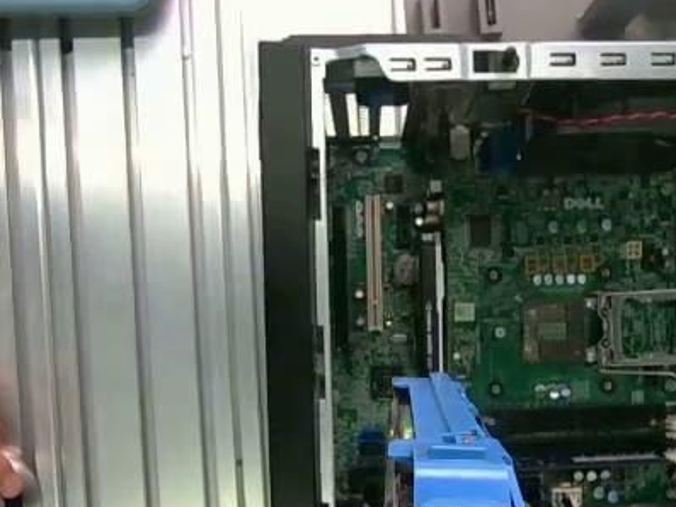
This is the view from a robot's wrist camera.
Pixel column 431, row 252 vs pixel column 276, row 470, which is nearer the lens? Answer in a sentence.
I'd say pixel column 276, row 470.
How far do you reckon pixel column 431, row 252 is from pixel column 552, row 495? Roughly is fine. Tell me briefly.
Straight line: 0.18 m.
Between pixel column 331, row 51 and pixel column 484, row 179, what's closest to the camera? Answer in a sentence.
That would be pixel column 331, row 51.
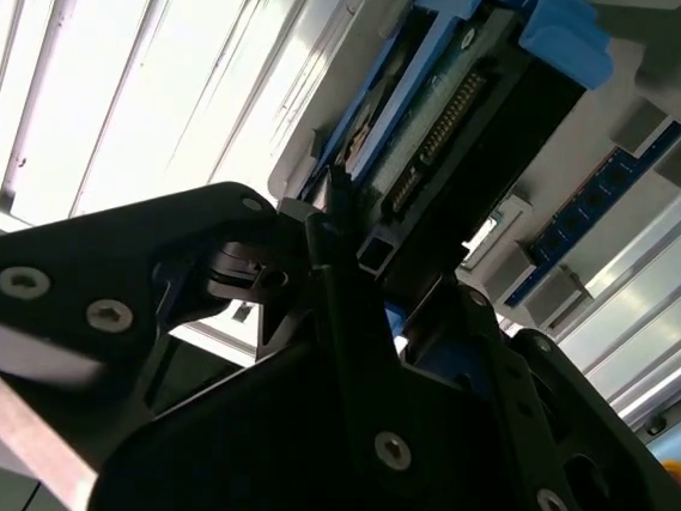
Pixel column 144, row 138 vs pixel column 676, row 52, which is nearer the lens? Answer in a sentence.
I'd say pixel column 676, row 52.
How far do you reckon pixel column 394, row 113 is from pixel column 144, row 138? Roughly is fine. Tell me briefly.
Straight line: 0.18 m.
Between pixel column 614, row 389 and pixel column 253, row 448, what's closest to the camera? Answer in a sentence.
That would be pixel column 253, row 448.
